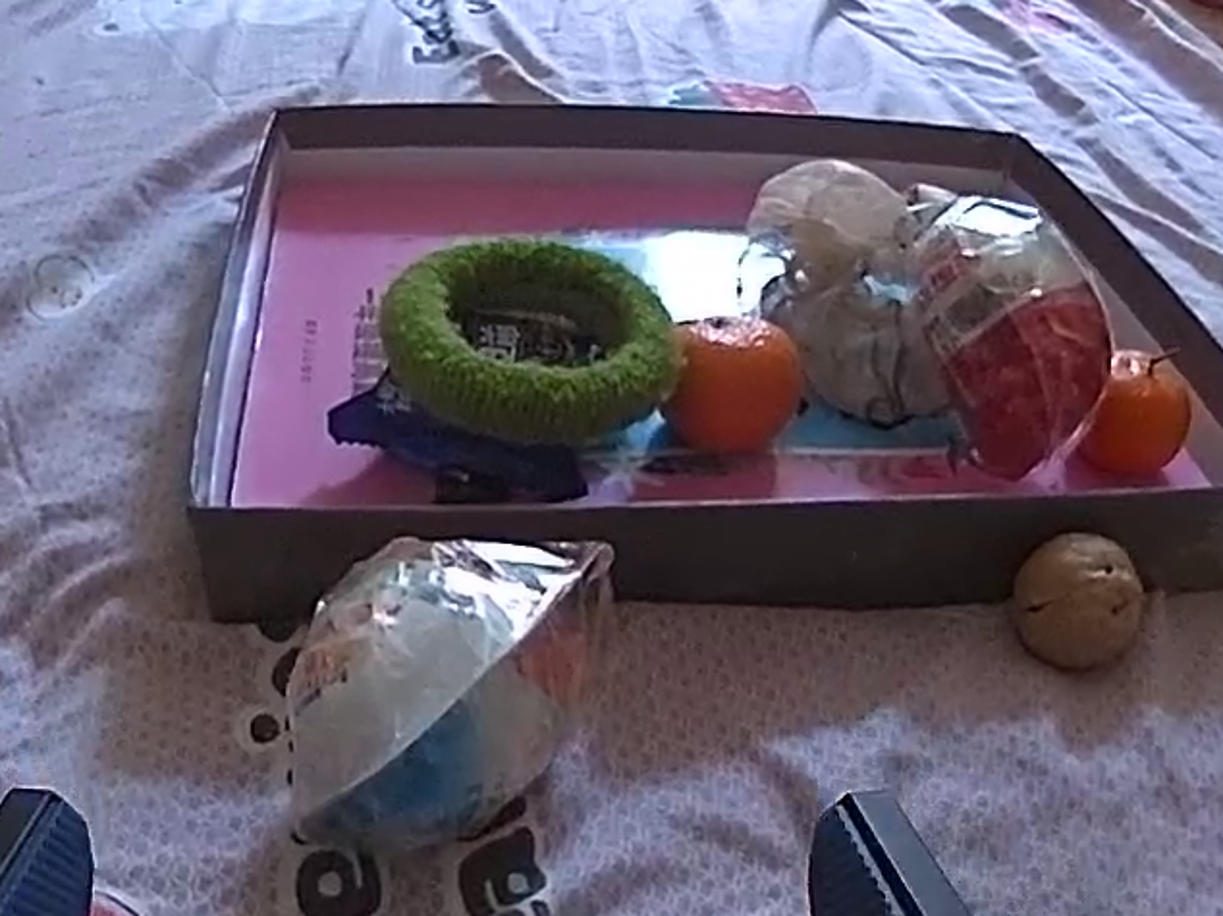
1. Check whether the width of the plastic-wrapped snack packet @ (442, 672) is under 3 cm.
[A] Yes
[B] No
B
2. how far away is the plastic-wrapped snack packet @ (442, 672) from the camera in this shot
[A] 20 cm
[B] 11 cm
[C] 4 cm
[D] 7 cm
A
